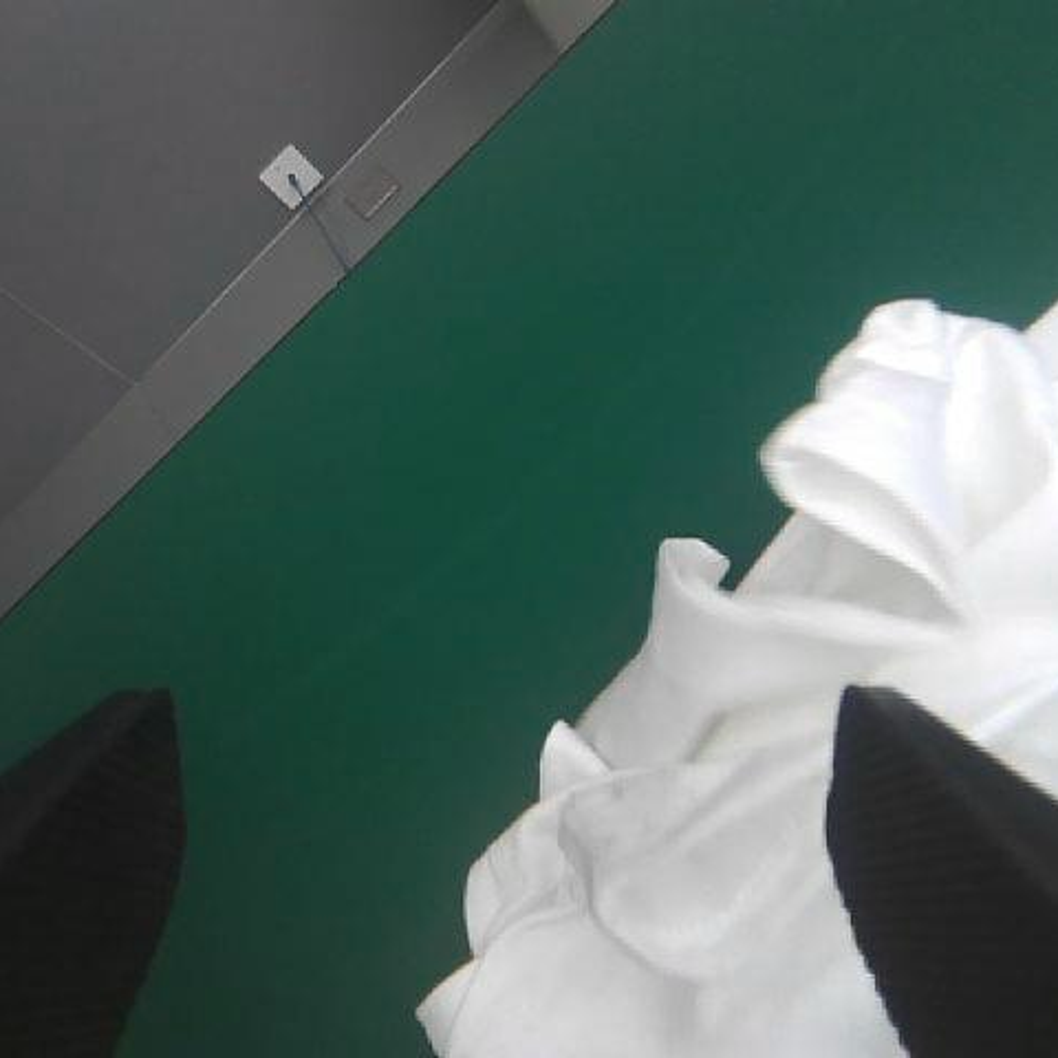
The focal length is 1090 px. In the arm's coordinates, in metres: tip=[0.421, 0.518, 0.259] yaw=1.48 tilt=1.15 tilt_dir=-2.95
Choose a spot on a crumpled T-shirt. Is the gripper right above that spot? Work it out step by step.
Crumpled T-shirt: pixel (1012, 640)
Where the gripper would land: below the picture
Error right in the picture ≈ 0.050 m
Error up in the picture ≈ 0.081 m
Picture right, in the arm's axes = (cos(yaw), sin(yaw)) = (cos(1.48), sin(1.48)) = (0.091, 0.996)
Picture up, in the arm's axes = (-sin(yaw), cos(yaw)) = (-0.996, 0.091)
Move = error right · picture right + error up · picture up = 0.050 · (0.091, 0.996) + 0.081 · (-0.996, 0.091) = (-0.076, 0.057) m
New position = tip + move = (0.421, 0.518) + (-0.076, 0.057) = (0.345, 0.575) m
Distance to move = √((-0.076)² + 0.057²) = 0.095 m
Lined up (within 0.02 m)? 0.095 ≥ 0.02, so no
